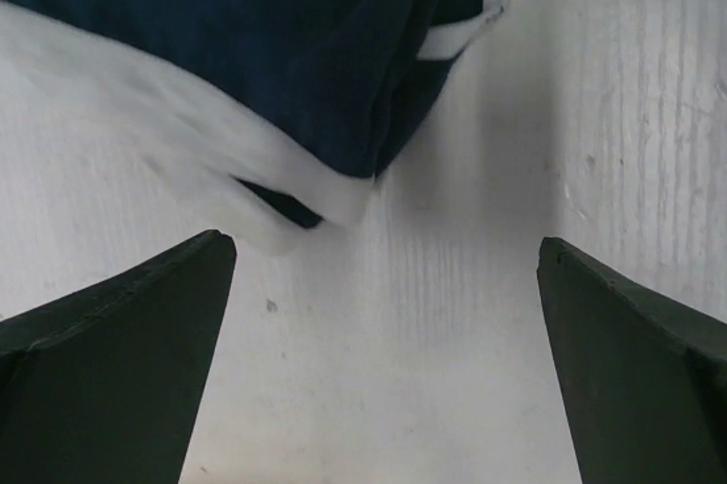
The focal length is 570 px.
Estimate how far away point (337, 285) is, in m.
0.202
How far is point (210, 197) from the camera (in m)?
0.201
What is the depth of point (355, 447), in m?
0.219
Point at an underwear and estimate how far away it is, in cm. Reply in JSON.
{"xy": [242, 5], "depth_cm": 16.4}
